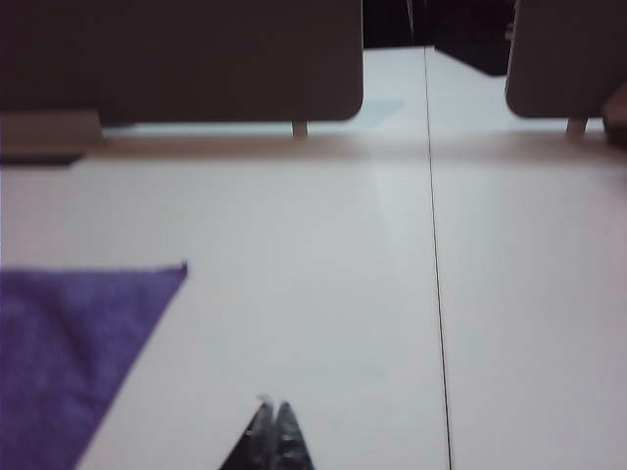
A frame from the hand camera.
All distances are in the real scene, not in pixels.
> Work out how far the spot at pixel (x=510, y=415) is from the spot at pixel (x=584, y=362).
It comes to 7.0 cm.
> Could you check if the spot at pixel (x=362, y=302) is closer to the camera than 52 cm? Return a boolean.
true
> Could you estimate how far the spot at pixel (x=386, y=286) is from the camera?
It's roughly 37.0 cm from the lens.
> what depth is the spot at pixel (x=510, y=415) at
Looks like 26.1 cm.
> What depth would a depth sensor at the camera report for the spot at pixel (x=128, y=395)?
29.4 cm or so.
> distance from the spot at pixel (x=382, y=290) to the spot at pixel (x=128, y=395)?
Close to 20.0 cm.
